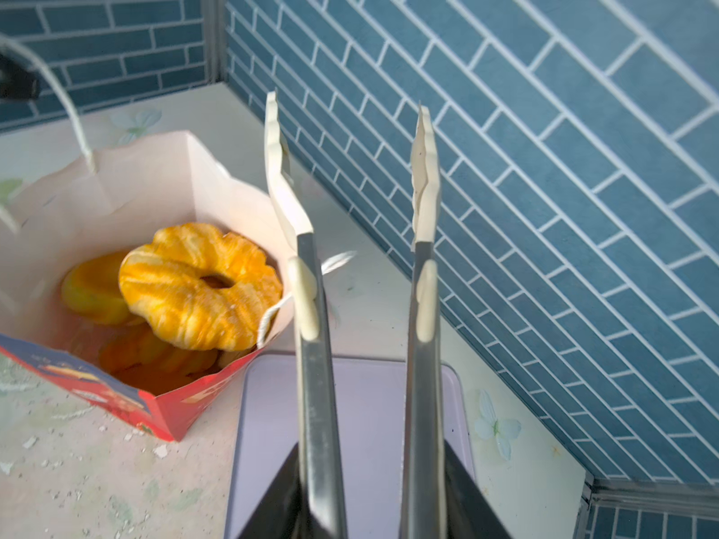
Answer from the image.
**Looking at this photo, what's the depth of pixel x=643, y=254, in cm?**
38.0

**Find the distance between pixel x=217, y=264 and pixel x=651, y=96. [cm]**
46.9

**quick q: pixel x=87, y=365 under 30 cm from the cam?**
yes

